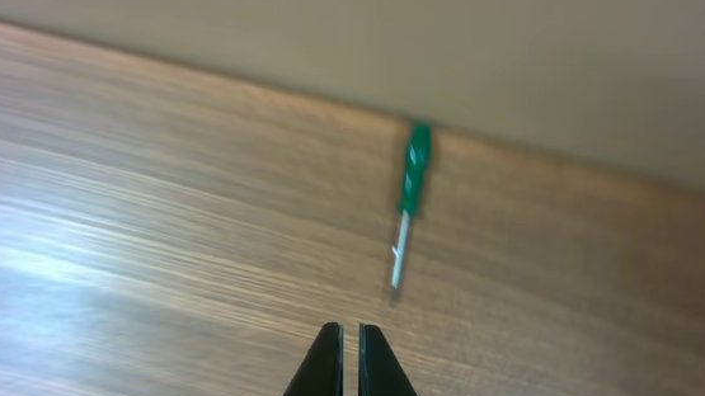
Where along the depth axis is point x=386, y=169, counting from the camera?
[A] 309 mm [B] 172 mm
A
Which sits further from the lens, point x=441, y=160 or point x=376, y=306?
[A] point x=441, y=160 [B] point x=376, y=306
A
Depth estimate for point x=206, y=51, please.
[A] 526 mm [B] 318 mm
B
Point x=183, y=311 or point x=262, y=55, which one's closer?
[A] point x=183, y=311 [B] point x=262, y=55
A
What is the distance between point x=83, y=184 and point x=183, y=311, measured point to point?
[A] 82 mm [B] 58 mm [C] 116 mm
C
